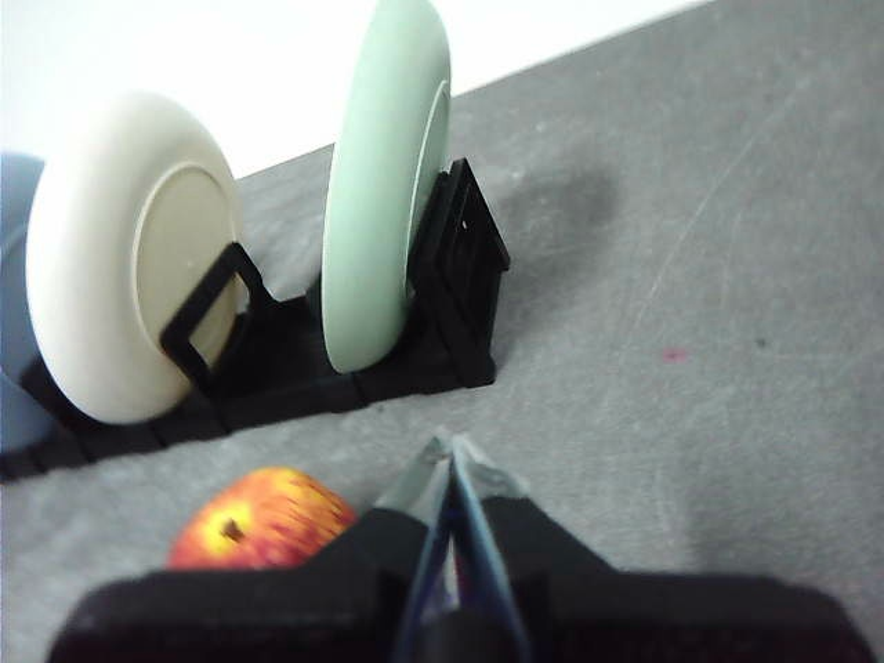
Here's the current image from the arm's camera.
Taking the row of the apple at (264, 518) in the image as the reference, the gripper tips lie above it.
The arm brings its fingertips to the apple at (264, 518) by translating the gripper 0.07 meters to the left, 0.08 meters down and 0.07 meters forward.
